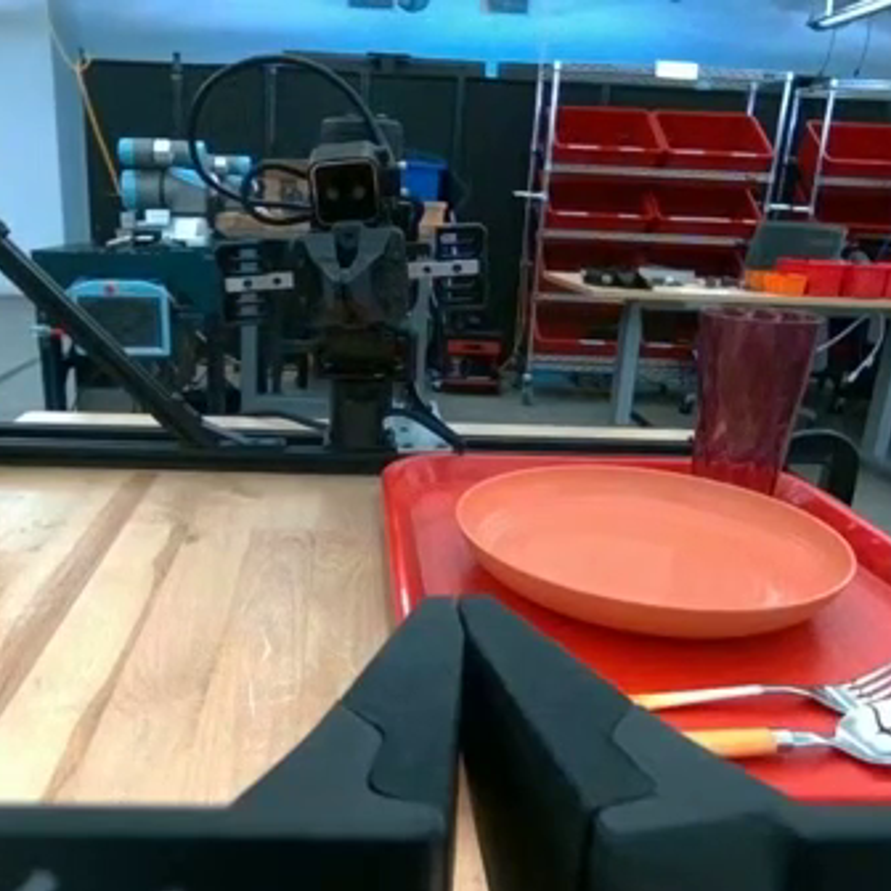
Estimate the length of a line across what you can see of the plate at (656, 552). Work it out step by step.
Real span: about 22.7 cm
Edges: (462, 530), (852, 576)
Apparent span = sqrt((852 - 462)^2 + (576 - 530)^2) = 393 px
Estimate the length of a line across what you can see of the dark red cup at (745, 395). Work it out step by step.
Real span: about 7.2 cm
Edges: (698, 386), (797, 405)
Apparent span = sqrt((797 - 698)^2 + (405 - 386)^2) = 101 px
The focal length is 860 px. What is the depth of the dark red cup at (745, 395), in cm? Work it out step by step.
Distance from the camera = focal length * real span / apparent span = 860 * 7.2 / 101 = 61.3 cm
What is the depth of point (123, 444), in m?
0.744
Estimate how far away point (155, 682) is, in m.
0.422
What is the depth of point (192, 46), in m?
4.365
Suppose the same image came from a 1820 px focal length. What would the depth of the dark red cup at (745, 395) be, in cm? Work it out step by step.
Distance from the camera = focal length * real span / apparent span = 1820 * 7.2 / 101 = 129.7 cm
